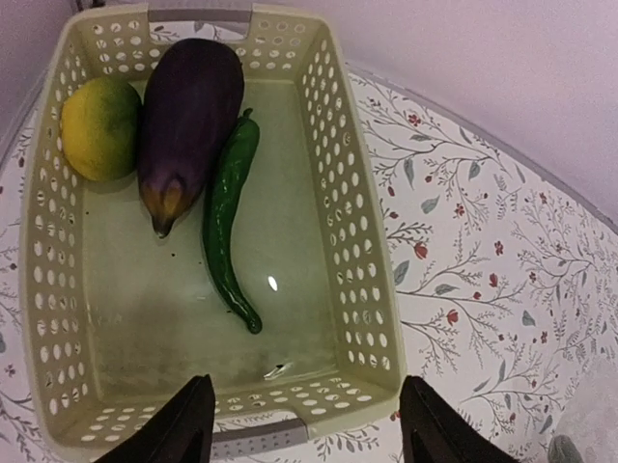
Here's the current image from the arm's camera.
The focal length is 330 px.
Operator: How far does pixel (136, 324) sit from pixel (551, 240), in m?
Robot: 0.496 meters
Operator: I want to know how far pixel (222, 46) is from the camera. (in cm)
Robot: 21.8 centimeters
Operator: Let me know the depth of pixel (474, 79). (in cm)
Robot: 32.0 centimeters
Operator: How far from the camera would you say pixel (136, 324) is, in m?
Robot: 0.209 meters
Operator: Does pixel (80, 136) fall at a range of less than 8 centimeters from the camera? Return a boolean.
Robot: false
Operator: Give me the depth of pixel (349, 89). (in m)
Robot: 0.214 meters
